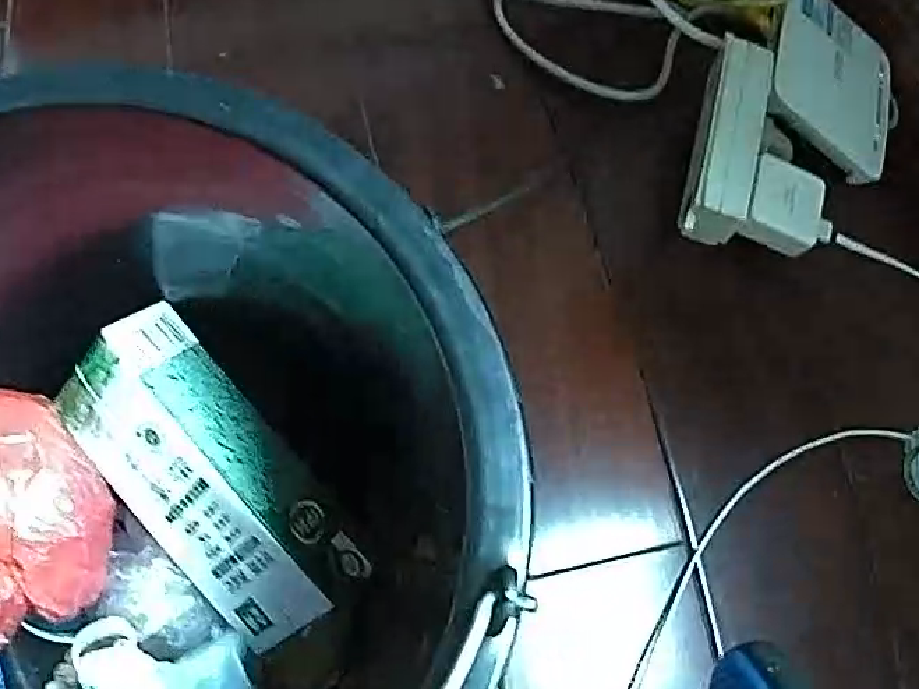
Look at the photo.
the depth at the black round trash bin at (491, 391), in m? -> about 0.200 meters
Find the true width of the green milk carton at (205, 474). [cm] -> about 6.4 centimeters
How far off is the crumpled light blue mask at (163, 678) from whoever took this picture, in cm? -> about 30.3 centimeters
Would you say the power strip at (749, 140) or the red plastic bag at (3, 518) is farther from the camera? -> the power strip
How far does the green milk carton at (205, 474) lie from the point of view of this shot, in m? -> about 0.300 meters
